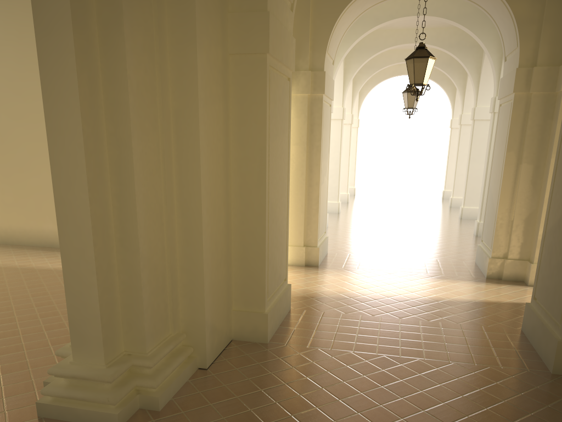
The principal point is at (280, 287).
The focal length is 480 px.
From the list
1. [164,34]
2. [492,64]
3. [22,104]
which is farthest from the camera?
[492,64]

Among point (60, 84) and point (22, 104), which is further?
point (22, 104)

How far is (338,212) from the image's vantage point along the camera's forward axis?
19318 mm

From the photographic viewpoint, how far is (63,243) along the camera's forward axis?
4.38 meters

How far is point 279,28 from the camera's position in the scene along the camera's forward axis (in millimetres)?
5849

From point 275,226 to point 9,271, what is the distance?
6441 millimetres

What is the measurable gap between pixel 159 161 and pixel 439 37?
619 inches

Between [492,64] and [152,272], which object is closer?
[152,272]

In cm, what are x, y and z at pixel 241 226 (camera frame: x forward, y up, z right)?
(616, 79, -51)

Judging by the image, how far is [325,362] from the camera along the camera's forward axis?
234 inches

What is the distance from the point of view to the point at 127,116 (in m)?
4.28

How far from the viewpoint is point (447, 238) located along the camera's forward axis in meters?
14.3

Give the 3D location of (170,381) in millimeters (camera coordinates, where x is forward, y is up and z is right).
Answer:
(5068, -988, -1166)

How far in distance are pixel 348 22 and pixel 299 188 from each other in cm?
363

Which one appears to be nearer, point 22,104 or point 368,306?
point 368,306

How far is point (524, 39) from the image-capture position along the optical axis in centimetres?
871

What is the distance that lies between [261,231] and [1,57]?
9175 millimetres

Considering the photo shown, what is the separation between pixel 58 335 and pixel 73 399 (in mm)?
2379

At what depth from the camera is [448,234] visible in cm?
1486

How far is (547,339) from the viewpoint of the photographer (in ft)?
19.6

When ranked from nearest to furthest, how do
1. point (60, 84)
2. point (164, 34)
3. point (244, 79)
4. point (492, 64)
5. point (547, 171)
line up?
1. point (60, 84)
2. point (164, 34)
3. point (244, 79)
4. point (547, 171)
5. point (492, 64)

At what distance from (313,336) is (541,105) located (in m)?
6.28

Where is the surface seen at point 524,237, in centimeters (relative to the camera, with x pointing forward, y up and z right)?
(952, 100, 483)
